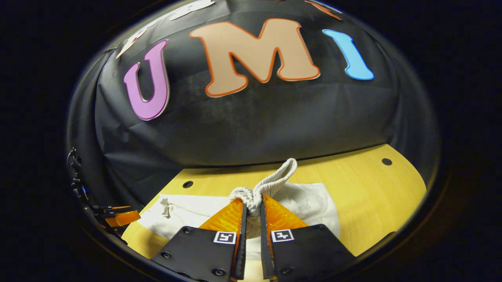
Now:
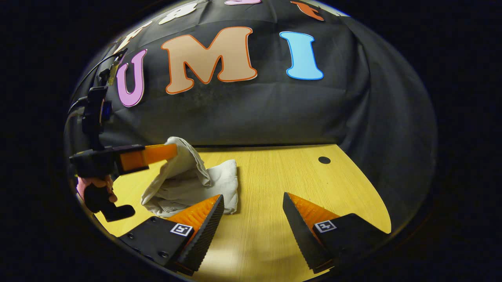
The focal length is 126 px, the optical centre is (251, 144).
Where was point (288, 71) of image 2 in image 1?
[347, 70]
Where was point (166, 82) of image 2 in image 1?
[204, 81]
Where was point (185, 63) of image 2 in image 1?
[231, 54]
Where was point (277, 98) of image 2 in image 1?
[343, 100]
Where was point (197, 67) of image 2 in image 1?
[250, 60]
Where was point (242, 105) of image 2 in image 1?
[310, 109]
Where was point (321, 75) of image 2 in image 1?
[372, 75]
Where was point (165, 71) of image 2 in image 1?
[200, 66]
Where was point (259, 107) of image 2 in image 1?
[327, 111]
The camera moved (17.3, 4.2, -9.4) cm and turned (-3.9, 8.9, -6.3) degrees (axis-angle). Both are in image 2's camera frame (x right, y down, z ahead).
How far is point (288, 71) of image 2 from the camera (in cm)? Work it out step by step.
Match in image 1: (347, 70)
Lens distortion: too large to triangulate
Depth by eye ≈ 38.5 cm
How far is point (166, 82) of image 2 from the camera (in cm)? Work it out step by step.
Match in image 1: (204, 81)
Lens distortion: too large to triangulate
Depth by eye ≈ 34.5 cm
